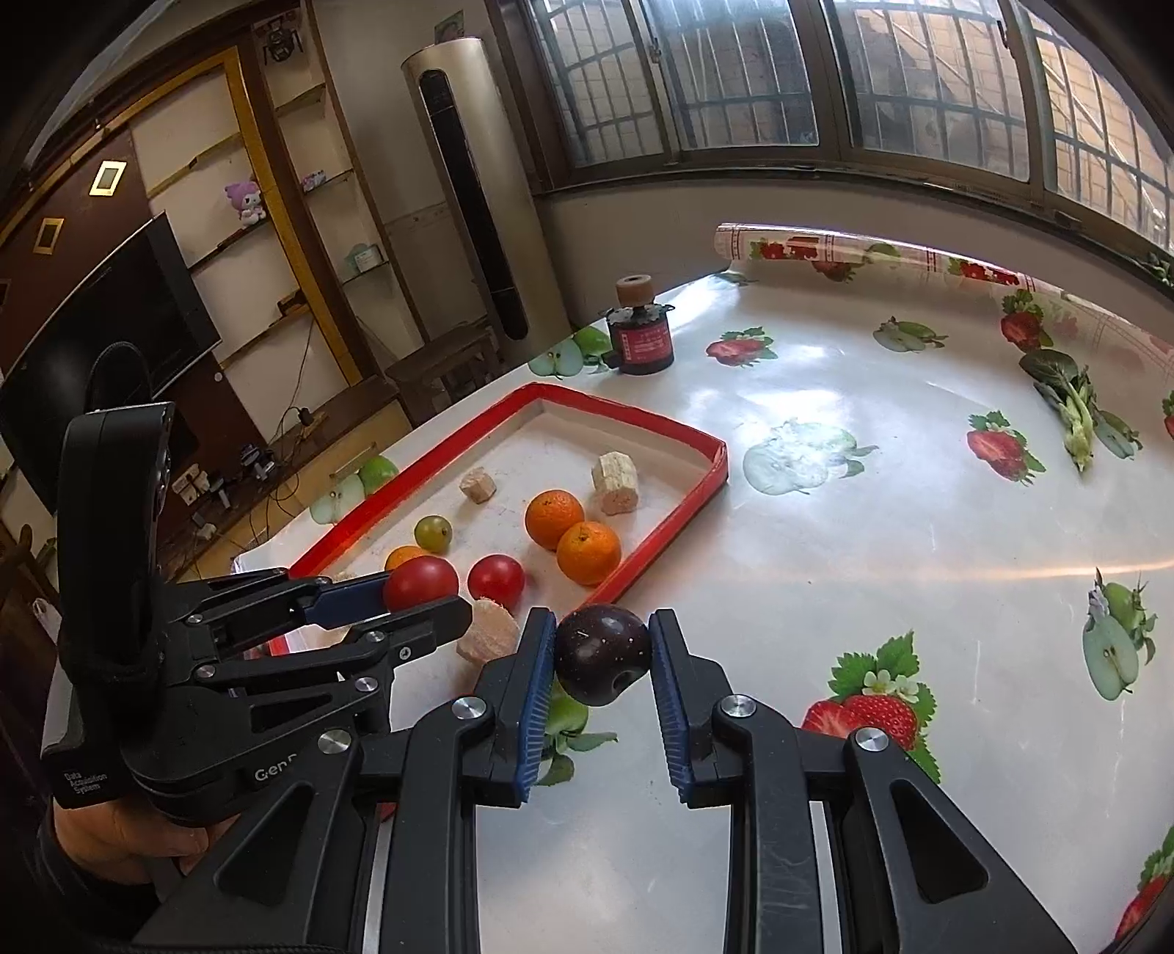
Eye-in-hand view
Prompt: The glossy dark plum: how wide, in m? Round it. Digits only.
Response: 0.03

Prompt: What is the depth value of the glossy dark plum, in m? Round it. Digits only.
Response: 0.11

